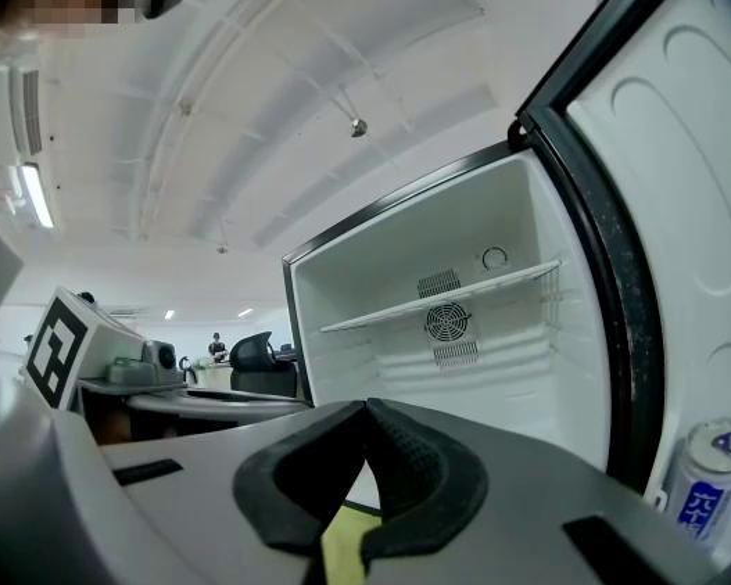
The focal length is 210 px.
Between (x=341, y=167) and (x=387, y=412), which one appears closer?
(x=387, y=412)

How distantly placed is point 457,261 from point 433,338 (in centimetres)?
16.7

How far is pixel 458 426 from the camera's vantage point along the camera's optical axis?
6.7 centimetres

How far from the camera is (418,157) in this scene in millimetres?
3026

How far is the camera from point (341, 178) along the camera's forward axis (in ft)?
10.607

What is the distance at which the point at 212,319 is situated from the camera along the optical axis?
13.439ft

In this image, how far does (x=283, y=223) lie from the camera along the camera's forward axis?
384.0 centimetres

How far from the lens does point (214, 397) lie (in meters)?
0.129

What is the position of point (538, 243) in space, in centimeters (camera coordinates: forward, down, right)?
(22.3, -6.5, 22.6)

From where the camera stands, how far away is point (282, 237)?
4097 mm

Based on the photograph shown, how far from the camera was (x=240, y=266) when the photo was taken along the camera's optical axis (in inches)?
168.16

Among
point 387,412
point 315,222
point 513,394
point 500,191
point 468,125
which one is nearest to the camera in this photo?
point 387,412

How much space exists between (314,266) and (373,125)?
3069 millimetres

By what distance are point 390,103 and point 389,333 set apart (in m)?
3.024

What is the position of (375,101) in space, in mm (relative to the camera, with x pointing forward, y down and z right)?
(2091, -2384, 110)

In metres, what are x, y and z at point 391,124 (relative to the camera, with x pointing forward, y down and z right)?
(2.447, -2.343, 0.355)

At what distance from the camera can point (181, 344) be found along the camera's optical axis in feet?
11.646

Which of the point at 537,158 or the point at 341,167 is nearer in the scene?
the point at 537,158

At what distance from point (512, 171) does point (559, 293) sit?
6.10 inches

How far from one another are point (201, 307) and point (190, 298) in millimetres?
313

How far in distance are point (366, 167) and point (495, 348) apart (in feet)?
11.435

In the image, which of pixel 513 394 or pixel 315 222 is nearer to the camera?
pixel 513 394

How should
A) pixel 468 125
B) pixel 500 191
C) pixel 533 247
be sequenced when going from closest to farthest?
pixel 500 191, pixel 533 247, pixel 468 125
